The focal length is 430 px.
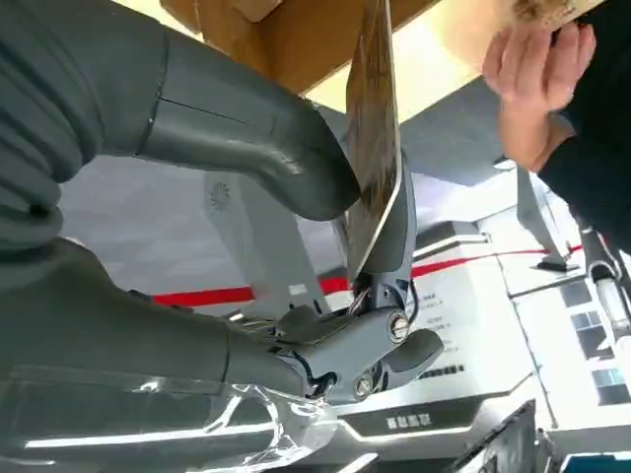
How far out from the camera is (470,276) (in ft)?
16.041

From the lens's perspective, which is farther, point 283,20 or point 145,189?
point 145,189

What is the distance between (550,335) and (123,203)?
4.897 meters

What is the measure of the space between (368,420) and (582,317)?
121.68 inches

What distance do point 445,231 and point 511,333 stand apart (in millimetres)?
1499

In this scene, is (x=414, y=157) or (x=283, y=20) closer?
(x=283, y=20)

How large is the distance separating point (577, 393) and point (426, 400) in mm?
1778

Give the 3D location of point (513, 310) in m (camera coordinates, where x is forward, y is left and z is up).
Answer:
(5.245, -2.533, -0.955)

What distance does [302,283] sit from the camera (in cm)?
129.2

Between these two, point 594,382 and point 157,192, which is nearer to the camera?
point 157,192

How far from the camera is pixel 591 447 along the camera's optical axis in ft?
14.390

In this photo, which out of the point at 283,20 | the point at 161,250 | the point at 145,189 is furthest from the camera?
the point at 161,250

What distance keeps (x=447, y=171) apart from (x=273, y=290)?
8.314ft

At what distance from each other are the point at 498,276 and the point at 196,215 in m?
4.040

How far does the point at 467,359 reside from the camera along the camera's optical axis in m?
4.848

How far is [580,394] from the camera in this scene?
15.508ft

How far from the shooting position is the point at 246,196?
4.293ft

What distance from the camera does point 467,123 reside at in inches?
100.85

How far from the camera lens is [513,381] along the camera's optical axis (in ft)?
15.345

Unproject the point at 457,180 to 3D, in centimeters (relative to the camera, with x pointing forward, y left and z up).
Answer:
(367.8, -126.1, 49.3)

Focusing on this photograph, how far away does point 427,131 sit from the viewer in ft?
8.340

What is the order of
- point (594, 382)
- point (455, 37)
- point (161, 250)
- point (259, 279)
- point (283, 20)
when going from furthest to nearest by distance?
point (594, 382)
point (161, 250)
point (259, 279)
point (455, 37)
point (283, 20)

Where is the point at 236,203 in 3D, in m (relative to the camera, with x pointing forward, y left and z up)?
(1.310, 0.235, 0.099)
